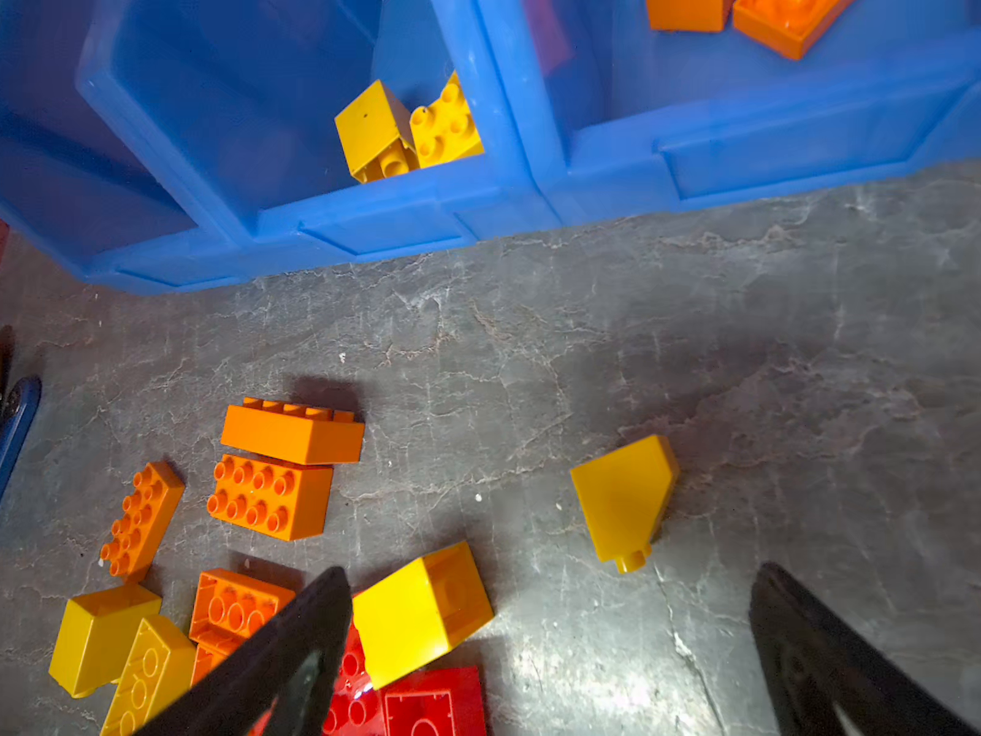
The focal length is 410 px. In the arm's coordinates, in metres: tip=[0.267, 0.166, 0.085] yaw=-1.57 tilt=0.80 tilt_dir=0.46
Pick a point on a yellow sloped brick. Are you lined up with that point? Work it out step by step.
Yellow sloped brick: at (626, 497)
Where the gripper would land if it went straight down: (597, 555)
Error right in the image ≈ 0.011 m
Error up in the image ≈ 0.017 m
Image right, in the arm's axes = (cos(yaw), sin(yaw)) = (cos(-1.57), sin(-1.57)) = (0.001, -1.000)
Image up, in the arm's axes = (-sin(yaw), cos(yaw)) = (1.000, 0.001)
Move = error right × image right + error up × image up = 0.011 × (0.001, -1.000) + 0.017 × (1.000, 0.001) = (0.017, -0.011) m
Target = tip + move = (0.267, 0.166) + (0.017, -0.011) = (0.284, 0.155) m
Length of the move = √(0.017² + (-0.011)²) = 0.02025 m
Lined up (within 0.02 m)? 0.02025 ≥ 0.02, so no
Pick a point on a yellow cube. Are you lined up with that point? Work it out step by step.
Yellow cube: at (422, 612)
Where the gripper would land if it went straight down: (597, 555)
Error right in the image ≈ -0.067 m
Error up in the image ≈ -0.023 m
Image right, in the arm's axes = (cos(yaw), sin(yaw)) = (cos(-1.57), sin(-1.57)) = (0.001, -1.000)
Image up, in the arm's axes = (-sin(yaw), cos(yaw)) = (1.000, 0.001)
Move = error right × image right + error up × image up = -0.067 × (0.001, -1.000) + (-0.023) × (1.000, 0.001) = (-0.023, 0.067) m
Target = tip + move = (0.267, 0.166) + (-0.023, 0.067) = (0.244, 0.233) m
Length of the move = √((-0.023)² + 0.067²) = 0.071 m
Lined up (within 0.02 m)? 0.071 ≥ 0.02, so no
